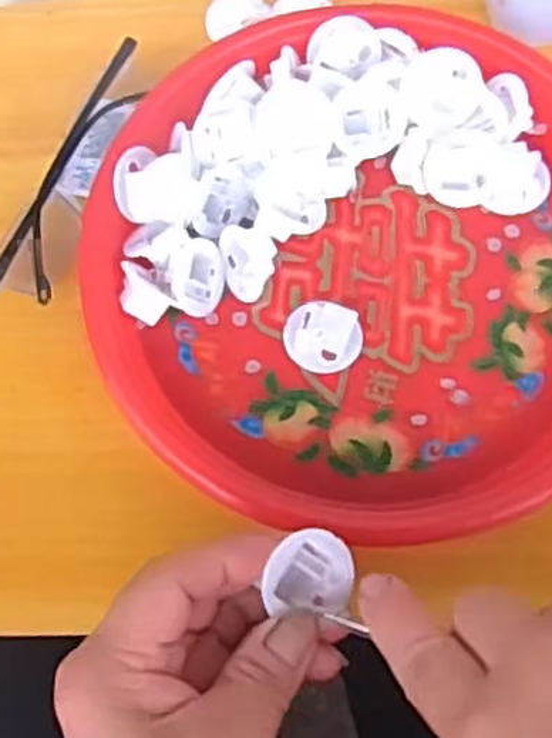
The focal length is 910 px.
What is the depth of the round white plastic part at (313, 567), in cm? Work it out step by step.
Endpoints: (261, 573), (355, 572)
Real span ≈ 3.1 cm
Span in the image = √((355 - 261)² + (573 - 572)²) = 94 px
Distance = focal length · real span / span in the image = 910 · 3.1 / 94 = 30.0 cm
